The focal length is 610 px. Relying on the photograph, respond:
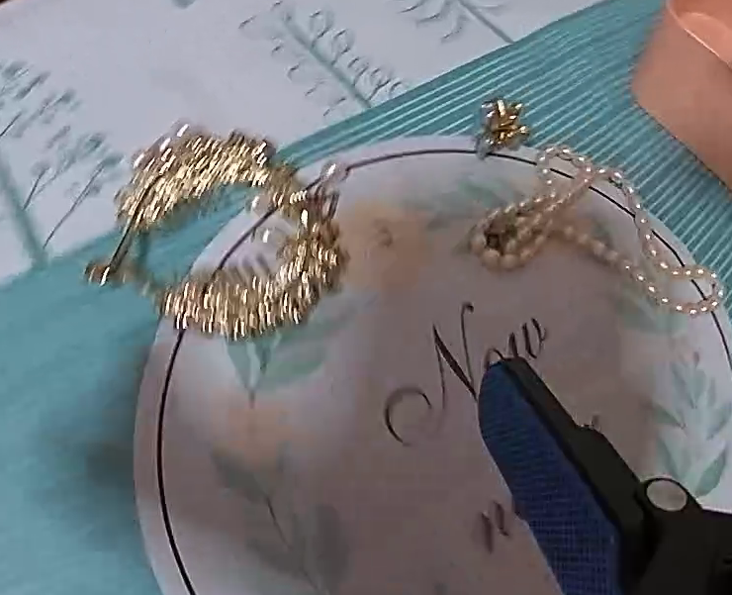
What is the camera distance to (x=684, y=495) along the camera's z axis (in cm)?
7.9

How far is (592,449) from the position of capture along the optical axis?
9.1cm

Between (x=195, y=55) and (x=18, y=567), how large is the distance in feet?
0.640

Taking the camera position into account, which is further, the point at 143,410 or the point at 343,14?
the point at 343,14

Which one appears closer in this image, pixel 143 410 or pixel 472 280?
pixel 143 410

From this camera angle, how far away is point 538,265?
202 mm

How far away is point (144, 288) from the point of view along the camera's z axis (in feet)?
0.581

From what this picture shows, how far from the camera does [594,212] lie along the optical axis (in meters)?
0.215

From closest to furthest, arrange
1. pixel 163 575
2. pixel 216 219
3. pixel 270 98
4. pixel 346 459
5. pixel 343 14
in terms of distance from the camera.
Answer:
pixel 163 575 < pixel 346 459 < pixel 216 219 < pixel 270 98 < pixel 343 14

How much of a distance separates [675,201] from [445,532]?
0.156 meters

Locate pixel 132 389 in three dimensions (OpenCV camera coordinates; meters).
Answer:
(-0.065, 0.028, 0.164)

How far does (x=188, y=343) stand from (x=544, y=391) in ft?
0.350

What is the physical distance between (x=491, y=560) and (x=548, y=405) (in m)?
0.080

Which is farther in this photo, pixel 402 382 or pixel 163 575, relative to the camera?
pixel 402 382

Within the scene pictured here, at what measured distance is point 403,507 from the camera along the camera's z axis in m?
0.163

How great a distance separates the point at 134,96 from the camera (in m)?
0.208

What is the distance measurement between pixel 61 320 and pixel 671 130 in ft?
0.829

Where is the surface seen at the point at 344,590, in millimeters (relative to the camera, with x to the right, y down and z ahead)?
(-2, 78, 151)

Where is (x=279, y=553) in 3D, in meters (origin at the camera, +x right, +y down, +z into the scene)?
(-0.020, 0.069, 0.152)

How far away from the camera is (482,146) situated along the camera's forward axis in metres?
0.219

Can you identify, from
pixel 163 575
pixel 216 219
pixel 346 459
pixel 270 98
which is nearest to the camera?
pixel 163 575

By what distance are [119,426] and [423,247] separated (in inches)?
4.28

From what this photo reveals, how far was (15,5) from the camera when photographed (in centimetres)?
22.3
